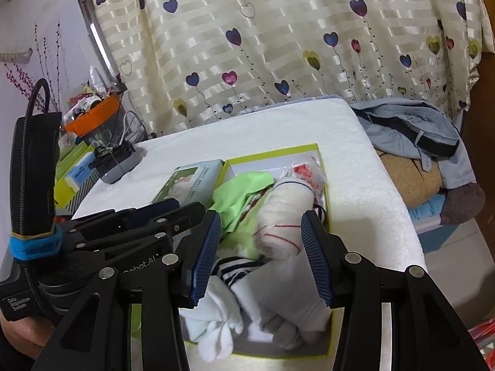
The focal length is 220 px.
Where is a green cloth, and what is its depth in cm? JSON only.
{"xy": [231, 197], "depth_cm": 25.2}
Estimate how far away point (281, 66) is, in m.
0.642
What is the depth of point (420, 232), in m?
0.493
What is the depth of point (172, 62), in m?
0.641
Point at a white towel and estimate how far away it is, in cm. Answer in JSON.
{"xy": [277, 238], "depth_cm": 17.3}
